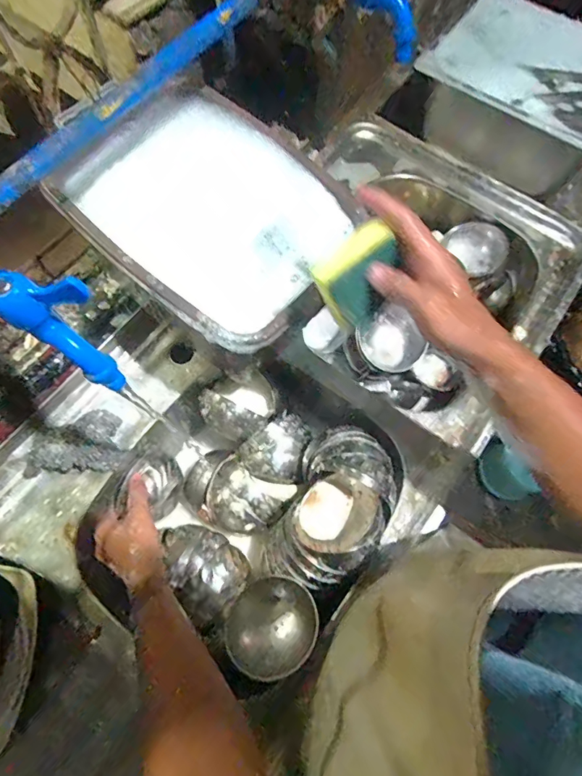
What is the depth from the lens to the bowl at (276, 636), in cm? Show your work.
Opposite edges: (270, 576), (270, 683)
Physical size parallel to the image plane ≈ 12.8 cm
Apparent size = 683 − 576 = 107 px
Focal length ≈ 450 px
Depth = focal length × physical size ÷ apparent size = 450 × 12.8 ÷ 107 = 53.8 cm
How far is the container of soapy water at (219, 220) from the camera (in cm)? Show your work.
Opposite edges: (112, 129), (321, 302)
Physical size parallel to the image plane ≈ 31.2 cm
Apparent size = √((321 − 112)² + (302 − 129)²) = 271 px
Depth = focal length × physical size ÷ apparent size = 450 × 31.2 ÷ 271 = 51.8 cm
